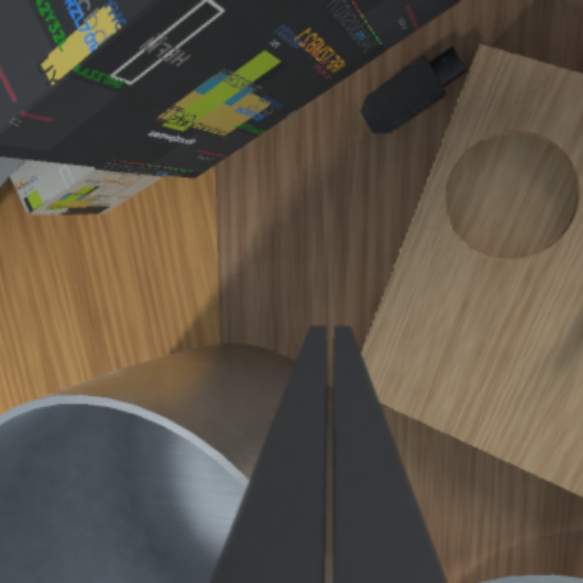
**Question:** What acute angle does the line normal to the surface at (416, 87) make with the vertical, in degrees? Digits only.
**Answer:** 0

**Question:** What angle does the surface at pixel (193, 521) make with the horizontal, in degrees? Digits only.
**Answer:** 0

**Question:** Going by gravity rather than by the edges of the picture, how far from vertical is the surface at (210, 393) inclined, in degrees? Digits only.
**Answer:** 3

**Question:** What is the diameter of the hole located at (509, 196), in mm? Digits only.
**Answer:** 54

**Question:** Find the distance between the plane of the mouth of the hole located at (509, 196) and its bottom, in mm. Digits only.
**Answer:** 10

